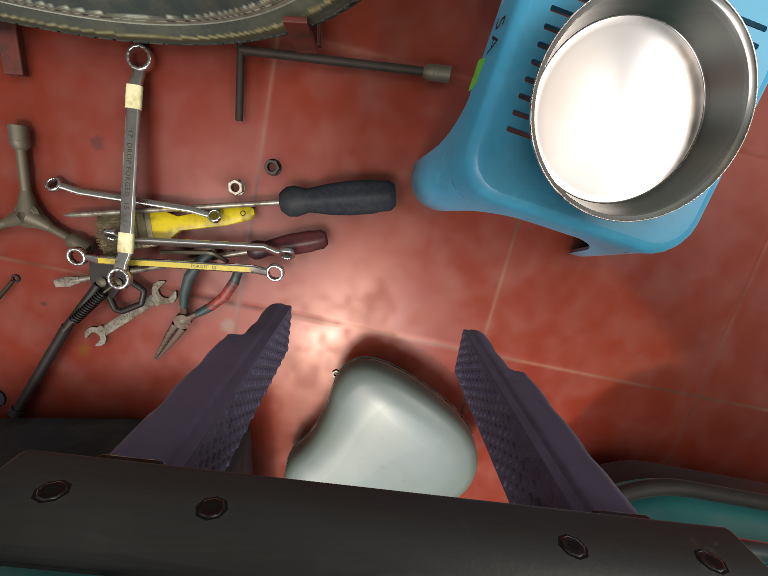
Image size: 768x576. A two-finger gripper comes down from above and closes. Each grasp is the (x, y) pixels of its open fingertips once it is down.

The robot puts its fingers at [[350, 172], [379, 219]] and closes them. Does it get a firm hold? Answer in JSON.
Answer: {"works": true}

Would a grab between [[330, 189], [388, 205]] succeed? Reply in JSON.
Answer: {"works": false, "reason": "too_narrow"}

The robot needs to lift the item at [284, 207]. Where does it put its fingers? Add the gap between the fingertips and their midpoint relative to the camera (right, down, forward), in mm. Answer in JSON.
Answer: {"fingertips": [[337, 171], [340, 223]], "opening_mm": 56, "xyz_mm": [-50, -100, 457]}

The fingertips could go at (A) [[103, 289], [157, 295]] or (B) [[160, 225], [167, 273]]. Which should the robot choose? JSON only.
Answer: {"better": "B", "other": "slips"}

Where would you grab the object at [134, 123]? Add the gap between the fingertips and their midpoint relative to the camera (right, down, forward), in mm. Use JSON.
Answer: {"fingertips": [[179, 271], [181, 228]], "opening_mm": 50, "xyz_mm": [-231, -43, 468]}

